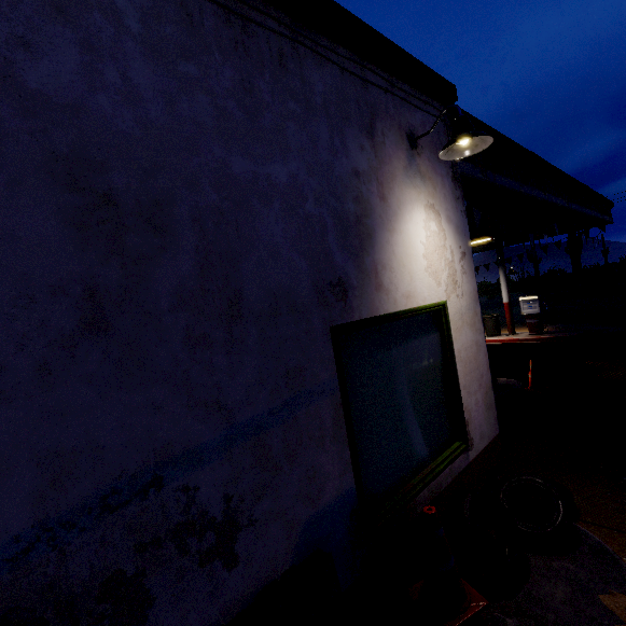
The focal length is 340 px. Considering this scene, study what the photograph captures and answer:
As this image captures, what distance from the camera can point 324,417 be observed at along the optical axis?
235 centimetres

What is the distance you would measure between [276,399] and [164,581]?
99cm

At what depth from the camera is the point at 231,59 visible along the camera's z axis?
2.13m

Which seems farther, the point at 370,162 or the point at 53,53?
the point at 370,162

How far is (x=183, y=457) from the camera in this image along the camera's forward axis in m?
1.72

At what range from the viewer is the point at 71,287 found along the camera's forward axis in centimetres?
148

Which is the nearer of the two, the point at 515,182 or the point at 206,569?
the point at 206,569

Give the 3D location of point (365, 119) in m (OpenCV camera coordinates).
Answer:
(0.47, -1.69, 2.99)

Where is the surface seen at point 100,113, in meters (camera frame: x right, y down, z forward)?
(-0.98, -0.92, 1.62)

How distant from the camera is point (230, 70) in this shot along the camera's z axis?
2112mm

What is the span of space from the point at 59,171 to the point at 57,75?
1.41ft

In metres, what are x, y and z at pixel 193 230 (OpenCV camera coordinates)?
(-0.64, -0.44, 1.86)

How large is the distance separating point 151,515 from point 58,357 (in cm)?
82

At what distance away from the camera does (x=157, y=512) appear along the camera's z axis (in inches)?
63.8

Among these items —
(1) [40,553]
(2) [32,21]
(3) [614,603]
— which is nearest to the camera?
(1) [40,553]

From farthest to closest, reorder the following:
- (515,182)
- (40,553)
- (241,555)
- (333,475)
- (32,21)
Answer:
1. (515,182)
2. (333,475)
3. (241,555)
4. (32,21)
5. (40,553)

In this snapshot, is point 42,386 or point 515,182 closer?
point 42,386

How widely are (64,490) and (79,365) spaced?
0.49 meters

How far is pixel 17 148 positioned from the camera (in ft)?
4.63

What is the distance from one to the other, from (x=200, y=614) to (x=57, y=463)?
1040 mm

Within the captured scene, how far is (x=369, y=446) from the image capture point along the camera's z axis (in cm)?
270

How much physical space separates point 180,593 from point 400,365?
218cm

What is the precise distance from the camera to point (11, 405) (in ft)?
4.35
